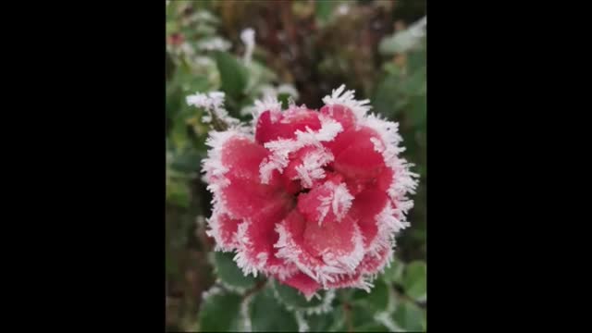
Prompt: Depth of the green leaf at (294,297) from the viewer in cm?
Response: About 36.3 cm.

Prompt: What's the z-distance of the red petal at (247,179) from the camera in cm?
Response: About 30.8 cm.

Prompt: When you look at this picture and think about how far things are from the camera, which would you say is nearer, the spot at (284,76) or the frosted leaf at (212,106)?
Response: The frosted leaf at (212,106).

